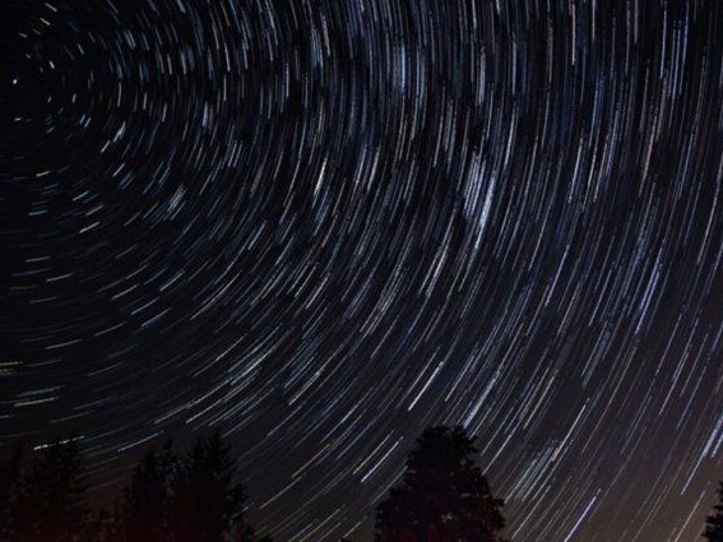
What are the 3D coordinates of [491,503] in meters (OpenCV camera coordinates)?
(2.68, 4.79, 13.06)

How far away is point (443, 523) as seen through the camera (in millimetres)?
12804

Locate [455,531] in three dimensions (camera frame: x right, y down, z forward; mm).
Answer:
(1888, 5202, 12711)

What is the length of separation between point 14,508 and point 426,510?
12.9 meters

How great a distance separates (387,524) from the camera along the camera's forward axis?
13.1 m

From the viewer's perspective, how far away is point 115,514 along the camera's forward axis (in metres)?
18.0

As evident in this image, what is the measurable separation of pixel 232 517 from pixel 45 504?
5.87 m

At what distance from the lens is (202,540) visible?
16.6 metres

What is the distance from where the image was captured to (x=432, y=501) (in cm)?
1296

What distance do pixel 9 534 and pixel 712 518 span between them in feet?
61.2

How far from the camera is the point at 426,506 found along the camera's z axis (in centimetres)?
1295

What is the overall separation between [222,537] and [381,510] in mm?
5749

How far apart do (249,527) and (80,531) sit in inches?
216

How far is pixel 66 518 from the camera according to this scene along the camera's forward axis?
19.0 metres

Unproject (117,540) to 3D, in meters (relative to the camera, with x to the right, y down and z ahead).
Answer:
(-6.45, 7.20, 17.54)

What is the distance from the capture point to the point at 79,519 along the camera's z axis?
63.2ft

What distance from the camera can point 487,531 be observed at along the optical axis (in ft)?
41.9
